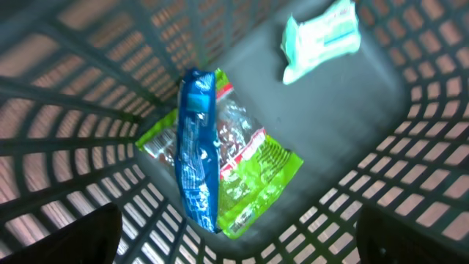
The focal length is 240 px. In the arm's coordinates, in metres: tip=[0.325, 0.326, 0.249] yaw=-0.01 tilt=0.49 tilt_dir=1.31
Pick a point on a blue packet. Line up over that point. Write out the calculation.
Blue packet: at (196, 160)
Spot straight below the gripper: (214, 165)
Gap right in the image ≈ -0.020 m
Gap up in the image ≈ 0.005 m
Image right, in the arm's axes = (cos(yaw), sin(yaw)) = (cos(-0.01), sin(-0.01)) = (1.000, -0.010)
Image up, in the arm's axes = (-sin(yaw), cos(yaw)) = (0.010, 1.000)
Move = gap right × image right + gap up × image up = -0.020 × (1.000, -0.010) + 0.005 × (0.010, 1.000) = (-0.020, 0.005) m
New position = tip + move = (0.325, 0.326) + (-0.020, 0.005) = (0.305, 0.331) m
Length of the move = √((-0.020)² + 0.005²) = 0.021 m
Already lined up (within 0.02 m)? 0.021 ≥ 0.02, so no
